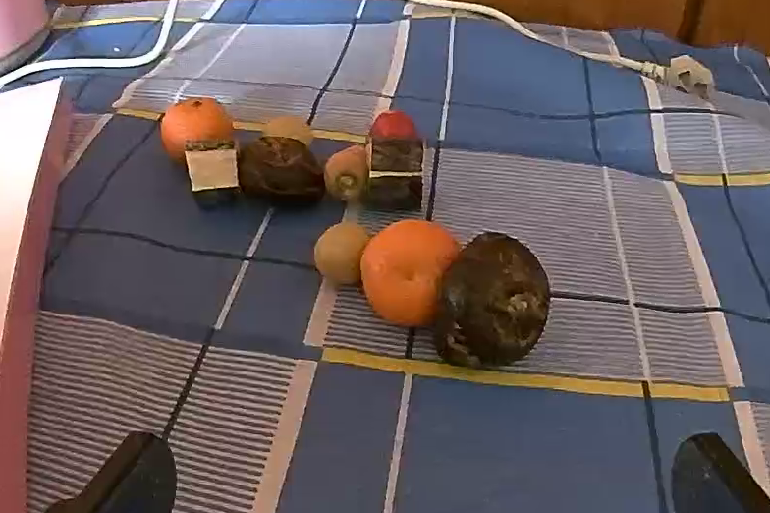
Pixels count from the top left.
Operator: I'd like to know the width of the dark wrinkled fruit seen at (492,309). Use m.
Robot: 0.041
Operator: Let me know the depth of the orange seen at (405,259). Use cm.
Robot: 22.3
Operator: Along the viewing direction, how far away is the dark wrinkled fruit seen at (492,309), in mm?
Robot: 206
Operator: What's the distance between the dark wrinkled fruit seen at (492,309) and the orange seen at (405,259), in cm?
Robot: 3.8
